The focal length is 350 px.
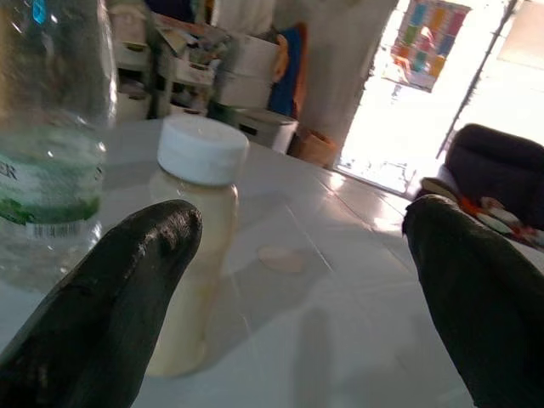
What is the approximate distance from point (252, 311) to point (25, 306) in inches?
5.69

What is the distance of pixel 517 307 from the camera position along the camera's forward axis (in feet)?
0.199

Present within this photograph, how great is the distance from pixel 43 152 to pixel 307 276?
23.3cm

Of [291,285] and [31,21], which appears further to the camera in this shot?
[291,285]

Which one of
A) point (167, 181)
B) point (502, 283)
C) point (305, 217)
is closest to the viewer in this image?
point (502, 283)

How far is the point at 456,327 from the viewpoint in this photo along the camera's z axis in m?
0.076

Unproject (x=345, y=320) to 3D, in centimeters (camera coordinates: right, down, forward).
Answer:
(6.2, 9.9, 28.2)

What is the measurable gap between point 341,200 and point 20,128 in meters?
0.454

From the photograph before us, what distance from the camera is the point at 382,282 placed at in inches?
13.90

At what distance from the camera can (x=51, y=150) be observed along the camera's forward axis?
0.180m

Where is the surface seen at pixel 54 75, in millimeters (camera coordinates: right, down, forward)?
(-109, -63, 175)

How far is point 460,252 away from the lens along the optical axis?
7.6cm

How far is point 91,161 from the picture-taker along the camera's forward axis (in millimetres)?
195

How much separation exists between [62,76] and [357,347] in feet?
0.841

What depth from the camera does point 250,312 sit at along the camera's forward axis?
25.7 cm

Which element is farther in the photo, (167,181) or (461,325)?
(167,181)

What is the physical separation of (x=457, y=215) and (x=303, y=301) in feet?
0.728

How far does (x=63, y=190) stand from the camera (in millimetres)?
189

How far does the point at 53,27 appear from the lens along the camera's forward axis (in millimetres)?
168

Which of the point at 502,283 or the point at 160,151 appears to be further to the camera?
the point at 160,151

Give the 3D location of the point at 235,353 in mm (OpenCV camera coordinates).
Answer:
(-22, 97, 218)

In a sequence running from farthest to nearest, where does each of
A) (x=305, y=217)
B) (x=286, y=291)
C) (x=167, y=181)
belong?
(x=305, y=217) > (x=286, y=291) > (x=167, y=181)

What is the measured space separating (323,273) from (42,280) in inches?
9.12
